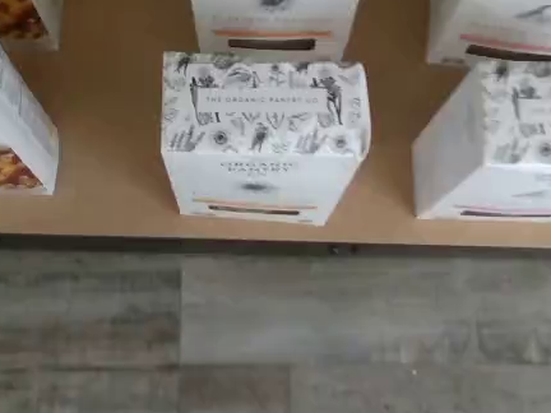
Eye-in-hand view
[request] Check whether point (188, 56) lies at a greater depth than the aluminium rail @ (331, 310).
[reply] I don't see any aluminium rail in this image.
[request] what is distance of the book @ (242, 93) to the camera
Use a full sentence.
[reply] I can't answer that: there isn't a book in the photo.
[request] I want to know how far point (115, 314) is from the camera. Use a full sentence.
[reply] The scene depth at point (115, 314) is 680 mm.
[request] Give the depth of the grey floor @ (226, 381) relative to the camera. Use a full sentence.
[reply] The z-distance from the camera to the grey floor @ (226, 381) is 669 mm.
